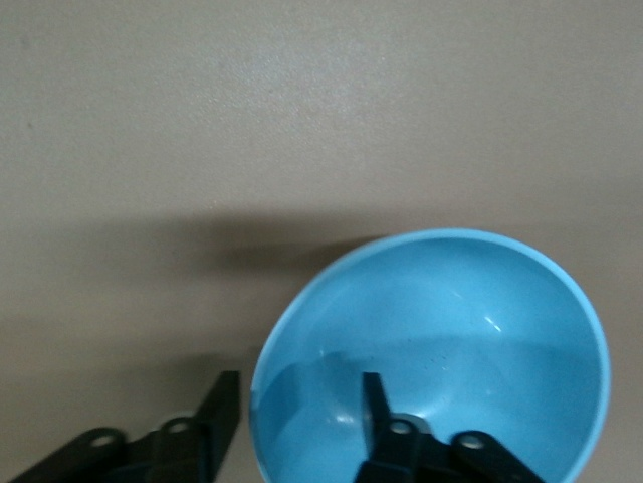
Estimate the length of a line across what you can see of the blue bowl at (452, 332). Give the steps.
Physical span: about 12.7 cm
Opposite edges: (259, 356), (608, 356)
Apparent span = 608 - 259 = 349 px
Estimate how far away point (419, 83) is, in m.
0.167
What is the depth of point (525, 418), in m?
0.170
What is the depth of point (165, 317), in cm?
17.7
